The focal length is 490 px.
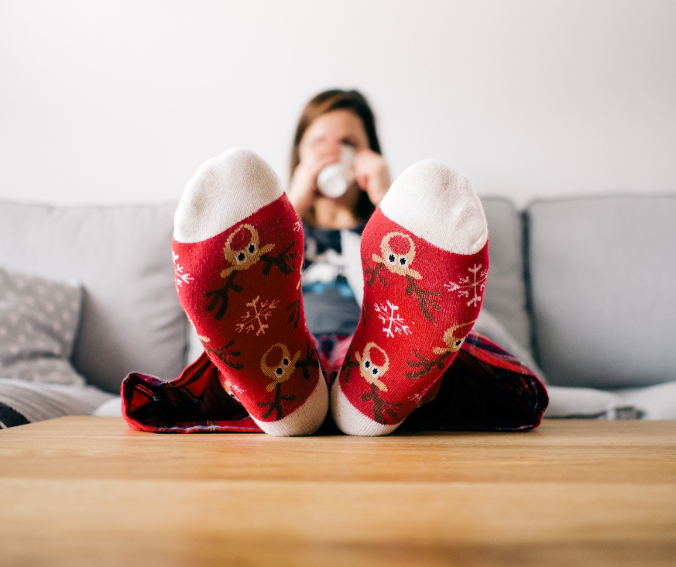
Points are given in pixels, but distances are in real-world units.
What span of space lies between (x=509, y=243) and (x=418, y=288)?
2.40 ft

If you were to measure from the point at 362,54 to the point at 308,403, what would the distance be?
1106 mm

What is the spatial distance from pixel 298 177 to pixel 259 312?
52 cm

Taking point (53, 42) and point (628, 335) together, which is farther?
point (53, 42)

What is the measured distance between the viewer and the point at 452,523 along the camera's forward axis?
0.70ft

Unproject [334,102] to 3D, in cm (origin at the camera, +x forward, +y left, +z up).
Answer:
(109, 1, 41)

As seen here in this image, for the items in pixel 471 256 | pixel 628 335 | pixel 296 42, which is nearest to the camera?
pixel 471 256

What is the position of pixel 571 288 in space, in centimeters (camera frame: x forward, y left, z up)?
(103, -49, -1)

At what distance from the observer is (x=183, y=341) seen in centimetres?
100

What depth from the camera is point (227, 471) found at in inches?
11.5

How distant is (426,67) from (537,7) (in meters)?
0.33

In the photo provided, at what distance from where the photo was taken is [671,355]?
3.16 ft

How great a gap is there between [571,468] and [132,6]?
1.46 meters

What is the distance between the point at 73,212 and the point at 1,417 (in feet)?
2.14

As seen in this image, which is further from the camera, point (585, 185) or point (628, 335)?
point (585, 185)

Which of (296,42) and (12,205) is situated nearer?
(12,205)

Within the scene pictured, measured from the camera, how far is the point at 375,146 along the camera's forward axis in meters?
1.08

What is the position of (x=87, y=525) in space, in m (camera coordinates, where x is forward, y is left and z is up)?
(0.21, 0.11, -0.10)

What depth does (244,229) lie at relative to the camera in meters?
0.40

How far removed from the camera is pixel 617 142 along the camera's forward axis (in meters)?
1.30

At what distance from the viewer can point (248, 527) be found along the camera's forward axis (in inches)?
8.1

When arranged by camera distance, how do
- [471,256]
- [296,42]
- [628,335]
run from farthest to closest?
1. [296,42]
2. [628,335]
3. [471,256]

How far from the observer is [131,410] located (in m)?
0.48
